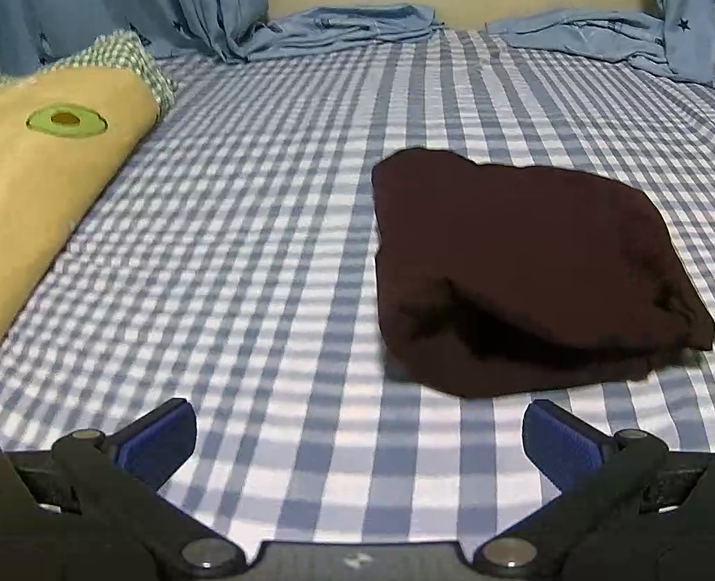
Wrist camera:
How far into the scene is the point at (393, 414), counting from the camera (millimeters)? About 403 millimetres
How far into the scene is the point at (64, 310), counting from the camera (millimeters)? About 534 millimetres
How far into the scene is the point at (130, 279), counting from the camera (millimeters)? About 569 millimetres
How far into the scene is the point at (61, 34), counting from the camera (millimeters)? About 1271 millimetres
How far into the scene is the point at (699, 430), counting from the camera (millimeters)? About 346 millimetres
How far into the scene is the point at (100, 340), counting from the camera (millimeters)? About 495 millimetres
